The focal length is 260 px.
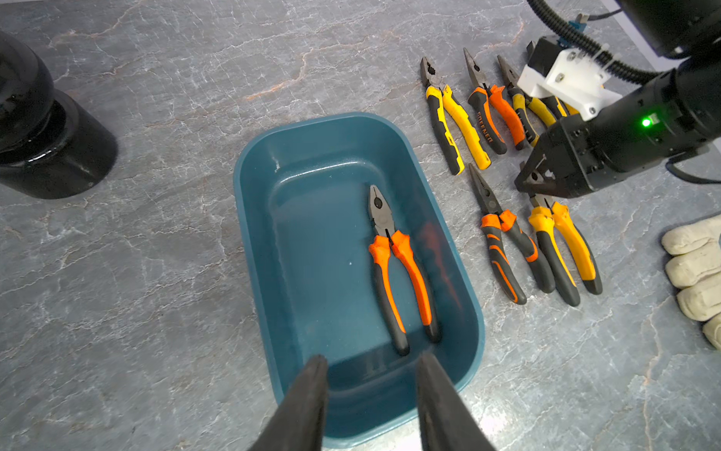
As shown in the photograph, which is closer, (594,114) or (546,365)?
(594,114)

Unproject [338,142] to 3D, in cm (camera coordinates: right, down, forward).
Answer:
(-2.4, -8.7, 28.7)

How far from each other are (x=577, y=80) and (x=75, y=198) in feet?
1.600

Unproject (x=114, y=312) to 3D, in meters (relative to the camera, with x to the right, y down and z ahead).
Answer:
(-0.220, 0.072, 0.238)

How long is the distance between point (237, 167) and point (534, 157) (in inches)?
11.39

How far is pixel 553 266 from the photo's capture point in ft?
0.950

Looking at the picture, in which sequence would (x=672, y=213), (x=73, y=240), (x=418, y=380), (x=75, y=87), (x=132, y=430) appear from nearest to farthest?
1. (x=418, y=380)
2. (x=132, y=430)
3. (x=73, y=240)
4. (x=75, y=87)
5. (x=672, y=213)

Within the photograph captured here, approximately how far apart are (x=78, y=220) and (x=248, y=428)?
0.248 m

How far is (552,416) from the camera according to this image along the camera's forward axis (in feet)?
0.818

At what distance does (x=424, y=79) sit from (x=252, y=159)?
0.881ft

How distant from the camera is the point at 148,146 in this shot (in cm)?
29.2

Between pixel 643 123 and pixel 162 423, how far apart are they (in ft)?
1.411

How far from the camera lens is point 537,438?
0.792 feet

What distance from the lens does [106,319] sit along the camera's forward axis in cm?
23.5

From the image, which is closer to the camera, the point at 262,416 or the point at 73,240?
the point at 262,416

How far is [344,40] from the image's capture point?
38.1cm

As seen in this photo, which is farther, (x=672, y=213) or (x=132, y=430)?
(x=672, y=213)

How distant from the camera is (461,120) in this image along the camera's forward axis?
34.4 centimetres

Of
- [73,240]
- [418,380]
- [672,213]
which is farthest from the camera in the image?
[672,213]

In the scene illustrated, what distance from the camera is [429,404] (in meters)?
0.069

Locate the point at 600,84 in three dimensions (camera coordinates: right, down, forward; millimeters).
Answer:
(203, -112, 212)

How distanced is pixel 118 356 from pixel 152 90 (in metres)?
0.275

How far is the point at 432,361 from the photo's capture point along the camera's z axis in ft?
0.272
